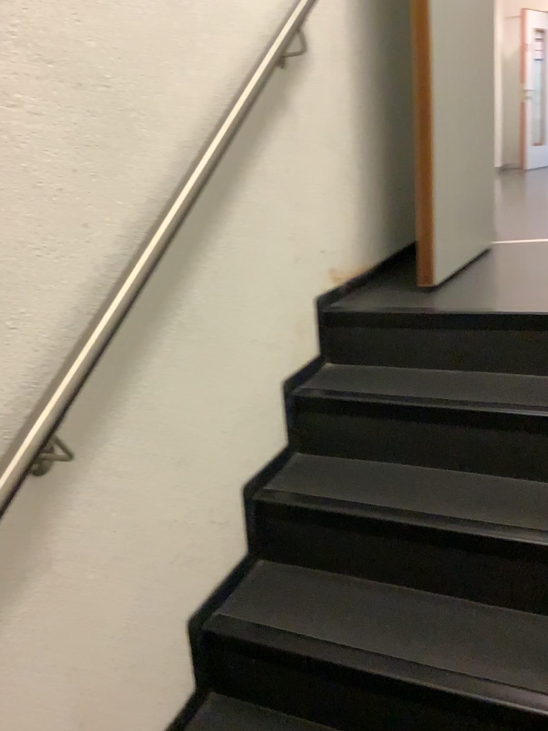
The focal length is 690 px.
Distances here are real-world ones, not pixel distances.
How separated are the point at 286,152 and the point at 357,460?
82cm

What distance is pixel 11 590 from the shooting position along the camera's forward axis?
101 cm

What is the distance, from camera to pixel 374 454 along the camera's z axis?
1797mm

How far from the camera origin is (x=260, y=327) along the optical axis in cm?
173

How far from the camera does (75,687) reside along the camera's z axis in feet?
3.77

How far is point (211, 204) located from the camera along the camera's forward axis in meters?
1.53

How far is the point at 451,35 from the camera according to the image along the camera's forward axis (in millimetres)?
2398

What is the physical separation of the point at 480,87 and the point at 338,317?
3.38 ft

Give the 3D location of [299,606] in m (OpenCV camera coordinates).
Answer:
(0.06, 0.52, 1.52)

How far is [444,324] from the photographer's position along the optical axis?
6.21 ft

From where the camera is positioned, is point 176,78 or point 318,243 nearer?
point 176,78

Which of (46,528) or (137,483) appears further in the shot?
(137,483)

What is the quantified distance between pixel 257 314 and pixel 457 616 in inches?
32.0

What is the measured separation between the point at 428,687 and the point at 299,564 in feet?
1.45

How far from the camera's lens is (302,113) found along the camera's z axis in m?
1.87

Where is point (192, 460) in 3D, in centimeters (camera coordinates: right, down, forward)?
(-17, 20, 145)

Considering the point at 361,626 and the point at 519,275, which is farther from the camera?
the point at 519,275

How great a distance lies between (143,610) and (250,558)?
394mm

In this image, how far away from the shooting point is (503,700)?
1228 mm

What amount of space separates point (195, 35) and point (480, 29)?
4.61 ft

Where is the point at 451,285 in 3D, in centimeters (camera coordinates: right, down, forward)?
(57, -26, 222)

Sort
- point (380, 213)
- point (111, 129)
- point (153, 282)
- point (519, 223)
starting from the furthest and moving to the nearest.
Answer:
point (519, 223) → point (380, 213) → point (153, 282) → point (111, 129)

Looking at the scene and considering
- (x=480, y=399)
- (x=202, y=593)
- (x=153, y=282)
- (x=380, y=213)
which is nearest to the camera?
(x=153, y=282)
